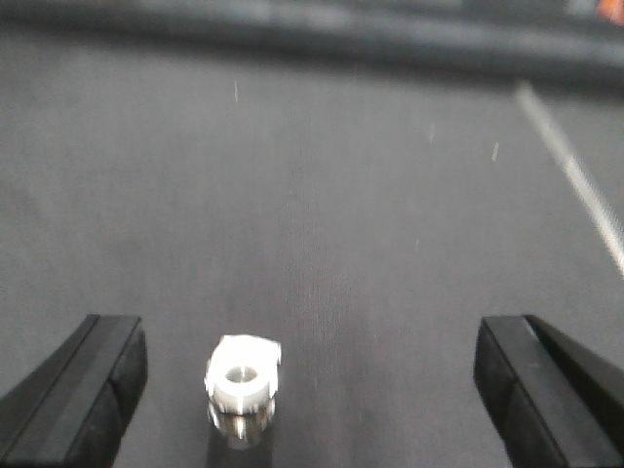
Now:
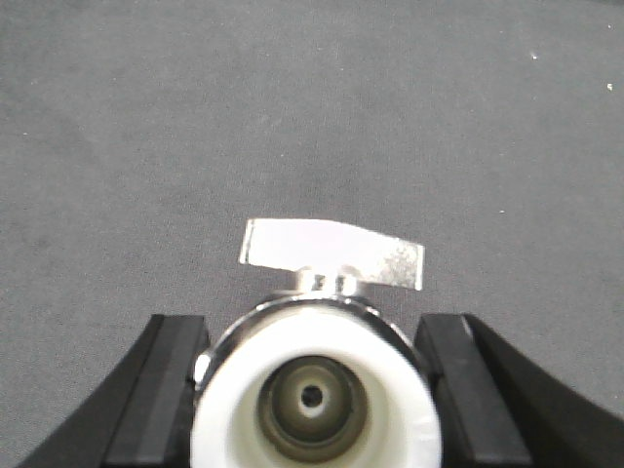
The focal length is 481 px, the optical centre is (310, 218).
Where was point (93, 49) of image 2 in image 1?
[48, 135]
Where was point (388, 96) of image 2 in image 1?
[312, 164]
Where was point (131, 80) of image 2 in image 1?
[82, 158]
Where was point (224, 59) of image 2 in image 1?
[168, 141]
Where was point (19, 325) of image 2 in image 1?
out of view
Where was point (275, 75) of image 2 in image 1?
[214, 151]
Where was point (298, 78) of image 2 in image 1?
[234, 153]
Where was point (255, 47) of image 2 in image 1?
[196, 131]
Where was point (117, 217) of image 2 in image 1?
[62, 265]
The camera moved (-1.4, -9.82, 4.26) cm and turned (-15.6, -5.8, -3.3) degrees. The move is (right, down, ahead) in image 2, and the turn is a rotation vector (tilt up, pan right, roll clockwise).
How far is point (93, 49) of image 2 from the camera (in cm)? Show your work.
In image 1: (48, 135)
Lens distortion: small
With the camera's turn undone = (48, 135) rotated by (15.6, 5.8, 3.3) degrees = (97, -17)
Disparity in y = -17 - 49 = -66 px
Pixels from centre = -17 - 218 = -235 px
Depth = (focal length × move down - pixels from centre × move ahead) / disparity = (481 × (-9.82) - (-235) × 4.26) / (-66) = (-4723.42 - (-1001.1)) / (-66) = -3722.32 / (-66) = 56.4 cm
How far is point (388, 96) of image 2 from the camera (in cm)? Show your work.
In image 1: (312, 164)
Lens distortion: small
With the camera's turn undone = (312, 164) rotated by (15.6, 5.8, 3.3) degrees = (370, 24)
Disparity in y = 24 - 96 = -72 px
Pixels from centre = 24 - 218 = -194 px
Depth = (focal length × move down - pixels from centre × move ahead) / disparity = (481 × (-9.82) - (-194) × 4.26) / (-72) = (-4723.42 - (-826.44)) / (-72) = -3896.98 / (-72) = 54.1 cm
